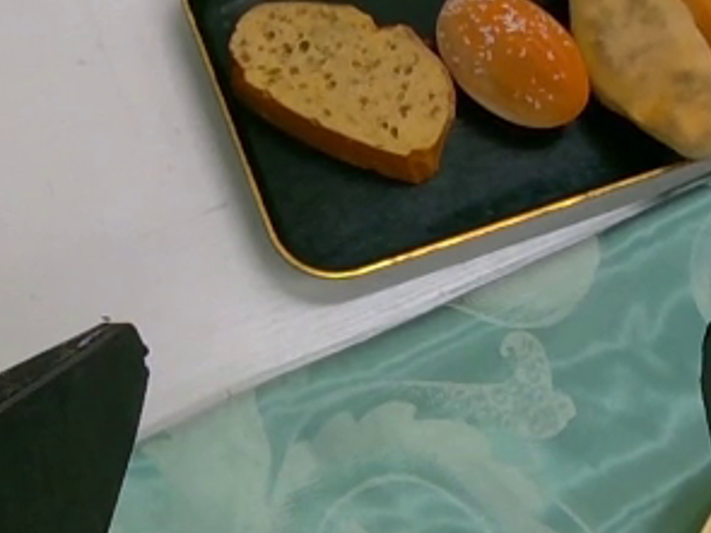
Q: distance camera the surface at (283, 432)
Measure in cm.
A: 40.5
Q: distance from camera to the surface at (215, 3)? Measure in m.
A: 0.475
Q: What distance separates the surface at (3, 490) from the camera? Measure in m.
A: 0.115
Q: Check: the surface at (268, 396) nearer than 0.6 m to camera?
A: yes
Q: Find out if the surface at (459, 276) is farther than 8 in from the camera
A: yes
